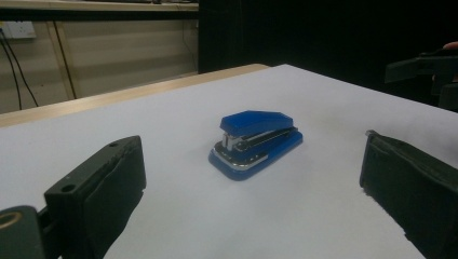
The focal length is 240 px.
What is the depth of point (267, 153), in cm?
27.4
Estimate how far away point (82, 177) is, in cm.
6.0
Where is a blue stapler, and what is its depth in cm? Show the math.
Position in the image: (261, 135)
Endpoints: (212, 163), (284, 115)
Apparent size = √((284 − 212)² + (163 − 115)²) = 87 px
Actual size ≈ 10.9 cm
Distance = focal length × actual size ÷ apparent size = 240 × 10.9 ÷ 87 = 30.1 cm
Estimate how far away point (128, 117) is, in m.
0.35
